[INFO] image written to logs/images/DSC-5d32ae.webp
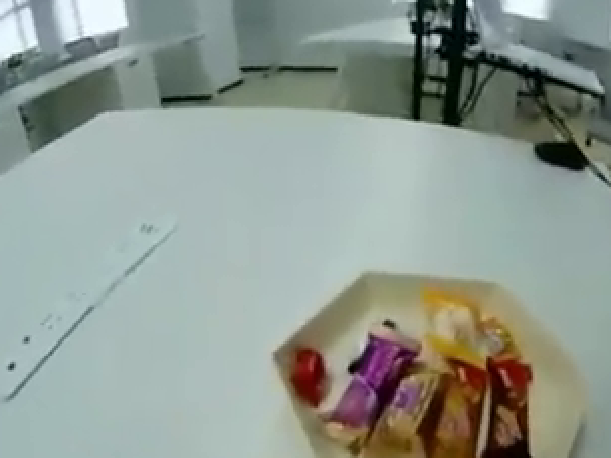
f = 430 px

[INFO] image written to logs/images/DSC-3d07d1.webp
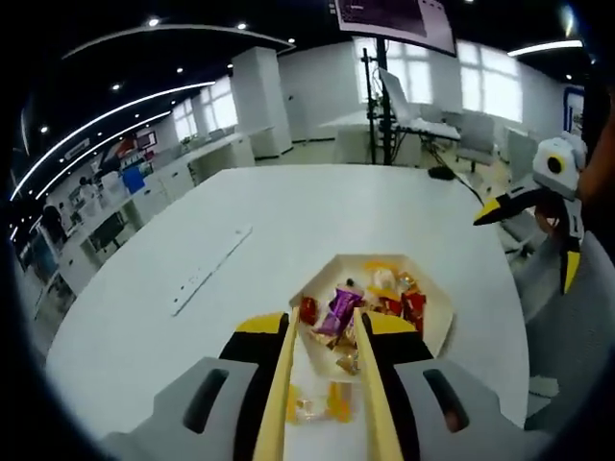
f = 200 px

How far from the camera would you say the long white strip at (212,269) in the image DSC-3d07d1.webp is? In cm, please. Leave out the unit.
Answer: 37.6
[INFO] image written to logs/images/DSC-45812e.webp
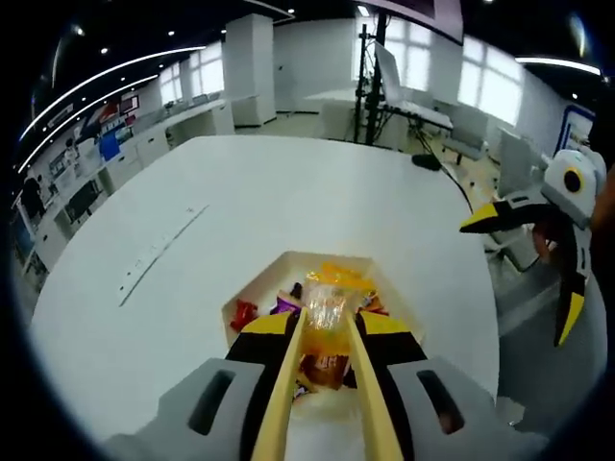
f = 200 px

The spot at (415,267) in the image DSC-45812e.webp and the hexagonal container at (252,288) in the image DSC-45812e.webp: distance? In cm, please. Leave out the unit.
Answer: 23.2
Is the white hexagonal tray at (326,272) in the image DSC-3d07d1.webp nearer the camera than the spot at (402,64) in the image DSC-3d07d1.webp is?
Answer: yes
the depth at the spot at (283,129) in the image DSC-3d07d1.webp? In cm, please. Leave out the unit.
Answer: 398.9
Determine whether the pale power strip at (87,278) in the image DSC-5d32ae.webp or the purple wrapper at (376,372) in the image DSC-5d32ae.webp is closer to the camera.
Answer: purple wrapper
